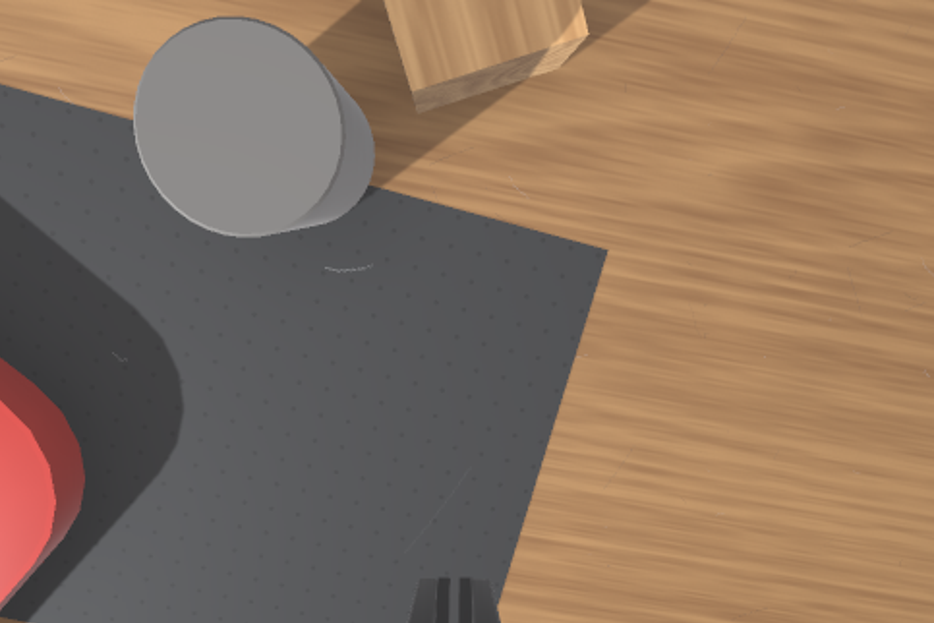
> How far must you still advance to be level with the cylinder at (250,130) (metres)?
0.078 metres
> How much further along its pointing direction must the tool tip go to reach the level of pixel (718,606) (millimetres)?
168 millimetres
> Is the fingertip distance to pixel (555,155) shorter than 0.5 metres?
yes
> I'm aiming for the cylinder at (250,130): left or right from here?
left
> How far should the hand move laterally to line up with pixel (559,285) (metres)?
0.042 metres to the right
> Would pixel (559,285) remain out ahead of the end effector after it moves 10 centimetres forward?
yes
